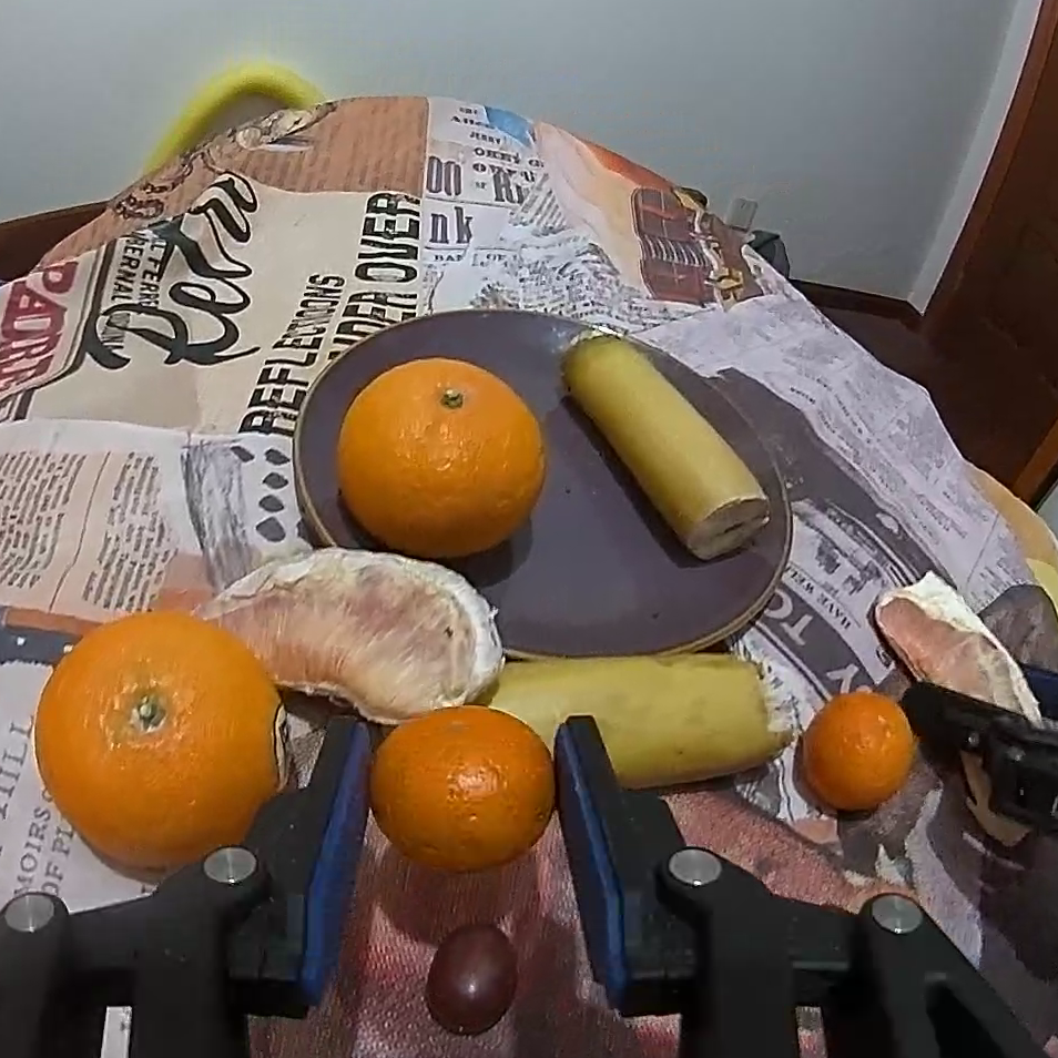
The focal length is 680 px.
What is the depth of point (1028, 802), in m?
0.135
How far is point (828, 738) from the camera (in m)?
0.174
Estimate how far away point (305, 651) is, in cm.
17.4
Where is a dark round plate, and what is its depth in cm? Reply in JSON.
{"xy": [597, 578], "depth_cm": 23.6}
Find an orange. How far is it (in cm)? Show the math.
Location: (437, 448)
Opposite edges: (337, 466), (544, 450)
Apparent size = √((544 - 337)² + (466 - 450)²) = 208 px
Actual size ≈ 6.5 cm
Distance = focal length × actual size / apparent size = 680 × 6.5 / 208 = 21.2 cm
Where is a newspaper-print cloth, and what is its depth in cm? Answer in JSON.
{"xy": [23, 463], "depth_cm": 22.2}
